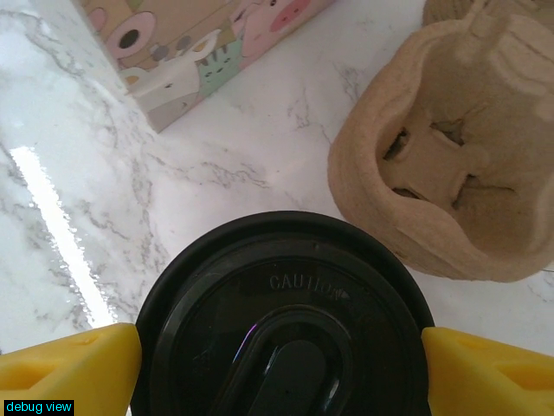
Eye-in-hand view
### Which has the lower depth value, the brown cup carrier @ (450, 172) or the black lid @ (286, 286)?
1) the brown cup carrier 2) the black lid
2) the black lid

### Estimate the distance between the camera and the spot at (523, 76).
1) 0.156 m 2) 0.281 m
1) 0.156 m

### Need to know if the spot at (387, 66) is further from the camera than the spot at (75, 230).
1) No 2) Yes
1) No

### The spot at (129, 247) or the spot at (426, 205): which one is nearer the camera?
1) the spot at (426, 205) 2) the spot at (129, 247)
1) the spot at (426, 205)

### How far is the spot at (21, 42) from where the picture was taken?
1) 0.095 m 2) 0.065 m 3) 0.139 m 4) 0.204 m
4) 0.204 m

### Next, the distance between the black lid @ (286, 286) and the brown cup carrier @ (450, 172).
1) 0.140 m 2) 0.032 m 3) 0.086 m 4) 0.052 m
1) 0.140 m

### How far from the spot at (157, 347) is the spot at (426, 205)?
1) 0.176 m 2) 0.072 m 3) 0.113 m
3) 0.113 m

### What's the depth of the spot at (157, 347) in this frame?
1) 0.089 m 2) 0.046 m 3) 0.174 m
1) 0.089 m

